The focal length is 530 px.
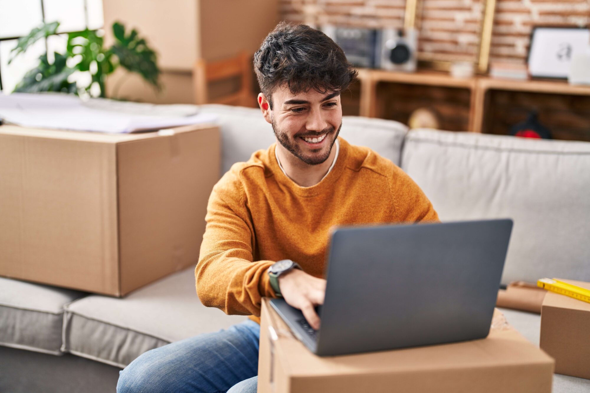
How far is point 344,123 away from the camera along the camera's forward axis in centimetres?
168

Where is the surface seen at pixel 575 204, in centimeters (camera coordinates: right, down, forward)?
(76, 2, 143)

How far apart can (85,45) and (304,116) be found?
1.88 m

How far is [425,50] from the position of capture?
11.0ft

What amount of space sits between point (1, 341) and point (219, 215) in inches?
32.5

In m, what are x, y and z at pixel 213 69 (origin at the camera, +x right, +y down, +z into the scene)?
(-0.45, -0.69, 2.91)

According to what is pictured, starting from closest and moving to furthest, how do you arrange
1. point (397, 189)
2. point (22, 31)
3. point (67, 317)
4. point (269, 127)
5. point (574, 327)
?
point (574, 327), point (397, 189), point (67, 317), point (269, 127), point (22, 31)

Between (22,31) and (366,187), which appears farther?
(22,31)

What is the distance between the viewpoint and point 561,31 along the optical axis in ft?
9.36

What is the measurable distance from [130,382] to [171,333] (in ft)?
0.79

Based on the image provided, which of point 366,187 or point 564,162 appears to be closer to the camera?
point 366,187

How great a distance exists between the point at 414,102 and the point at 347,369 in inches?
120

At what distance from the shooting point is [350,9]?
138 inches

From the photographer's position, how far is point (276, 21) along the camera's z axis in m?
3.69

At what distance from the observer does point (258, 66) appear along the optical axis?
1.10 meters

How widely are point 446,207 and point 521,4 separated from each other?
6.77 feet

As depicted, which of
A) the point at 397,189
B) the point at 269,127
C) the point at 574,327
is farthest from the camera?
the point at 269,127

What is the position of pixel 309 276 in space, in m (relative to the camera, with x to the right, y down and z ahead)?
(0.02, 0.12, 0.80)

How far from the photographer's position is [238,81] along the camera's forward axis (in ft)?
11.0

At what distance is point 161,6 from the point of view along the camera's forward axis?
10.1 ft

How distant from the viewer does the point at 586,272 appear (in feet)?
4.63

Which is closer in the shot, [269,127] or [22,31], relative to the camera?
[269,127]

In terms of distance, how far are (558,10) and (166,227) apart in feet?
8.38
